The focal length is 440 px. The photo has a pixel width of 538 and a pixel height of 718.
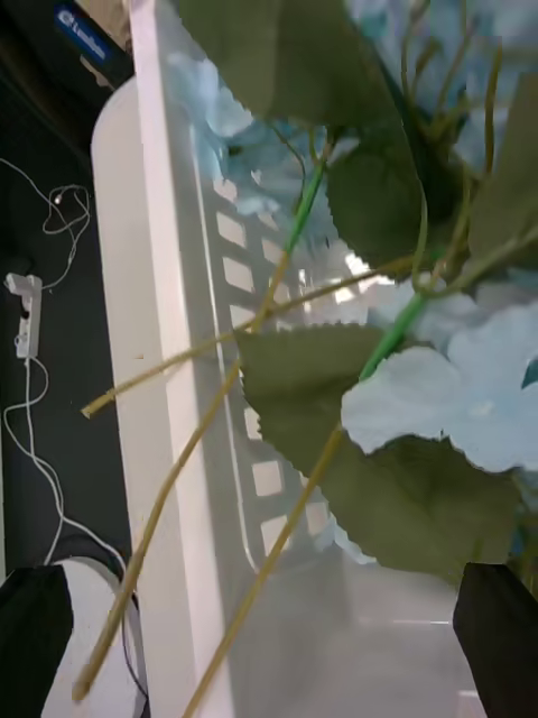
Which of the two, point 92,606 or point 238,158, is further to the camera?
point 92,606

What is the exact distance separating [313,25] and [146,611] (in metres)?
0.355

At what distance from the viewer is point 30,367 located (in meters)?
1.766

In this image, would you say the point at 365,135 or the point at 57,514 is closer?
the point at 365,135

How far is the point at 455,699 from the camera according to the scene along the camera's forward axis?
16.0cm

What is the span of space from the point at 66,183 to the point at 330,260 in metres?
1.843

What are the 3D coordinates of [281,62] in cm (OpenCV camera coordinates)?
(0.6, -12.1, 17.7)

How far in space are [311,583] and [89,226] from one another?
5.747 feet

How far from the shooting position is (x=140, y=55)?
0.712ft

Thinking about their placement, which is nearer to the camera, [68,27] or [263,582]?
[263,582]

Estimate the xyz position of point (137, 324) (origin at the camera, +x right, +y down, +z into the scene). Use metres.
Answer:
(-0.103, -0.027, 0.350)

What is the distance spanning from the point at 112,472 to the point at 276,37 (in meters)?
1.517

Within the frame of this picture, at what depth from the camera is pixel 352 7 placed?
0.551 ft

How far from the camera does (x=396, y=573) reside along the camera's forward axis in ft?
0.741

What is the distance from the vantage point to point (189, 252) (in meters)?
0.195

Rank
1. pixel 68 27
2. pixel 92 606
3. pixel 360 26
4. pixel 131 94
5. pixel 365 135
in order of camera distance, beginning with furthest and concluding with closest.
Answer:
1. pixel 92 606
2. pixel 68 27
3. pixel 131 94
4. pixel 365 135
5. pixel 360 26

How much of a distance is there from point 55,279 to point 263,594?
1.813 meters

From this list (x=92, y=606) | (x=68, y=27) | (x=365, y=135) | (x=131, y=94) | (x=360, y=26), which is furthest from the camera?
(x=92, y=606)

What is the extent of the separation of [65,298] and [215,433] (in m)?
1.741

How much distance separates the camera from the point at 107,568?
1.473 meters

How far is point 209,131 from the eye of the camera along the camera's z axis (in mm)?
208

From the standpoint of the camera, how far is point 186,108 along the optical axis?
8.35 inches

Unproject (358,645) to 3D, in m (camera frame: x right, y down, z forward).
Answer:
(0.043, 0.135, 0.205)
